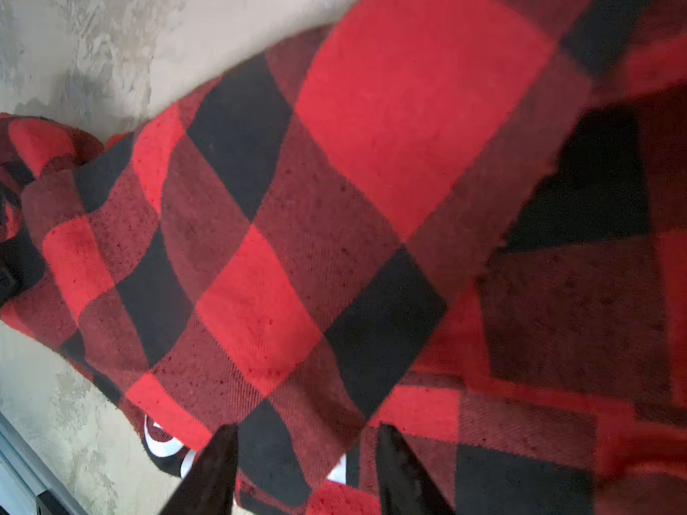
Do you think the surface at (360, 212) or the surface at (542, 471) is closer to the camera? -> surface at (360, 212)
How far are the surface at (360, 212) and the surface at (319, 206) from each other in cm? Leave out the unit. -> 1.2
Estimate the depth separation of the surface at (99, 211) relative to the surface at (219, 334). In cm, please. Leave out the unit. -> 3.0
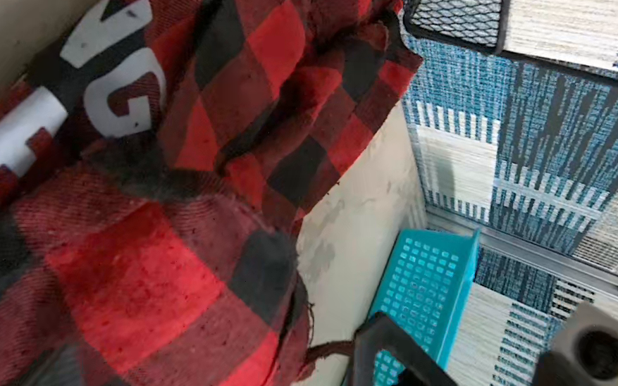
Do you think the surface at (256, 338) or the surface at (177, 218) is closer to the camera? -> surface at (177, 218)
How far are the surface at (265, 225) and the surface at (399, 132) from each other in cm? Leave out the unit. -> 43.1
Estimate the depth separation of the surface at (399, 132) relative to the surface at (149, 297). In cm, please. Leave out the unit. -> 42.9
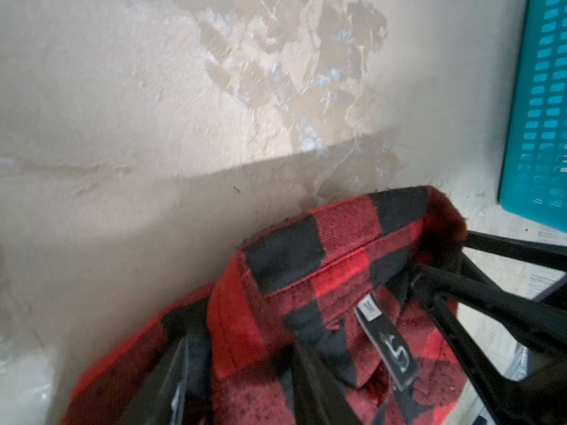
Do you think the surface at (485, 29) or the surface at (440, 75) is closer to the camera? -> surface at (440, 75)
How far are the surface at (101, 227) and the surface at (185, 89) from each other in cm? Leave out the unit. -> 6.0
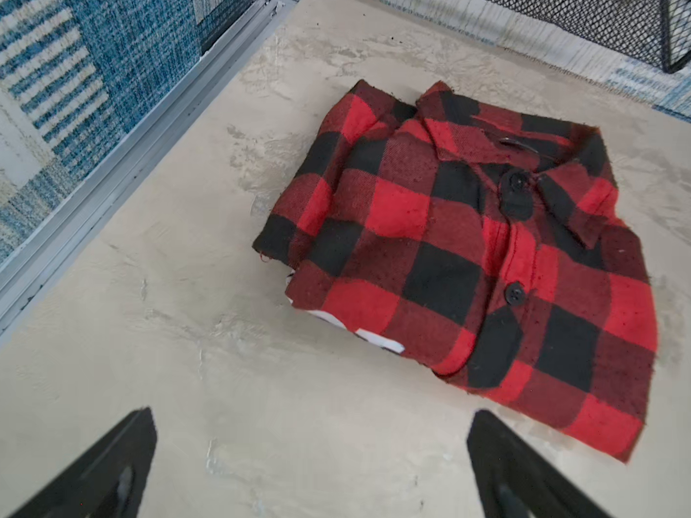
Do you think the surface at (601, 105) or the surface at (388, 129) is closer to the camera? -> surface at (388, 129)
How far are the surface at (640, 153) and the surface at (431, 118) from each other in cm? Leave out the unit. -> 26.7
